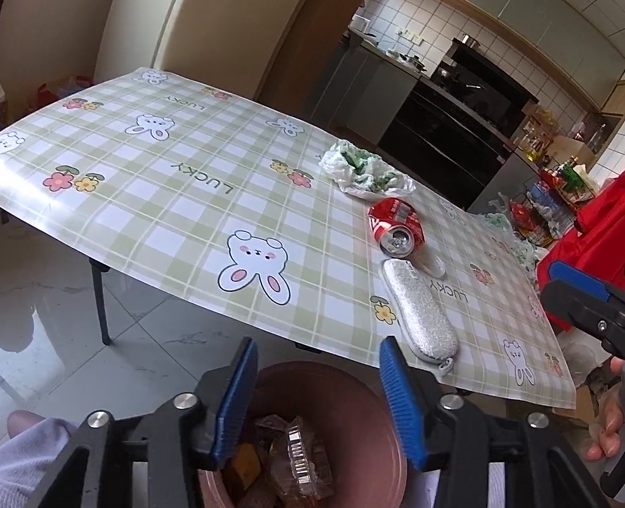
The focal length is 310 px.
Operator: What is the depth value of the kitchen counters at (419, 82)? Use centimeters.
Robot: Around 195.3 centimeters.
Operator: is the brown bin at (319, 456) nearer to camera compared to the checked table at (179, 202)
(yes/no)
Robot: No.
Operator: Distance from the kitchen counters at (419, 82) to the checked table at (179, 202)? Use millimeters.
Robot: Around 2247 millimeters.
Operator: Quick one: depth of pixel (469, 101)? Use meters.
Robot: Around 2.099 meters.
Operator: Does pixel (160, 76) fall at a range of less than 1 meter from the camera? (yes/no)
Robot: Yes.
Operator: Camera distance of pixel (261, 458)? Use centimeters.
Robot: Around 40.0 centimeters.
